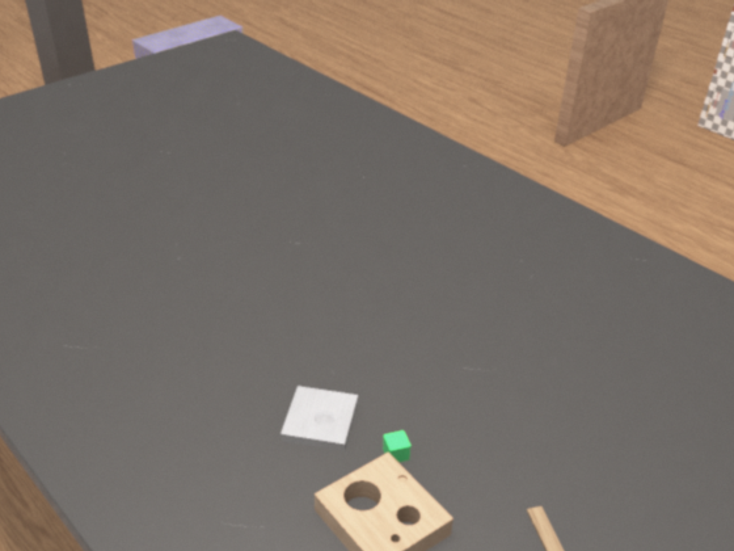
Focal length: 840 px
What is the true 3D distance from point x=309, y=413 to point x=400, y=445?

12.1 cm

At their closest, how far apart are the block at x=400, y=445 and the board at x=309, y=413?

4.3 cm

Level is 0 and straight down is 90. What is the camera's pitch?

37 degrees

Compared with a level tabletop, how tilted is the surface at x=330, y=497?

1 degree

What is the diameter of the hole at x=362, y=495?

4.0 cm

